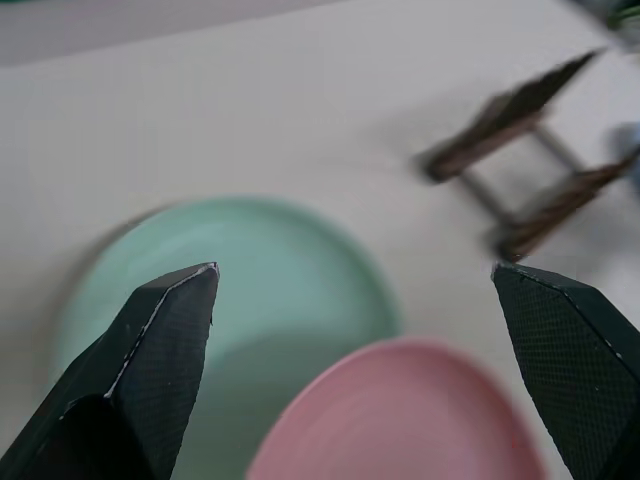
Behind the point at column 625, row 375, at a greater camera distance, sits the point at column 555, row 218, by 30.0 centimetres.
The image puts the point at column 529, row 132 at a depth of 44.5 centimetres.
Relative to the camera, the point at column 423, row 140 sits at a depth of 38.5 centimetres.
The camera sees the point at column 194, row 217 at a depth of 25.2 centimetres.
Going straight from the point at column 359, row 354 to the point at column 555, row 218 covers 27.1 centimetres.
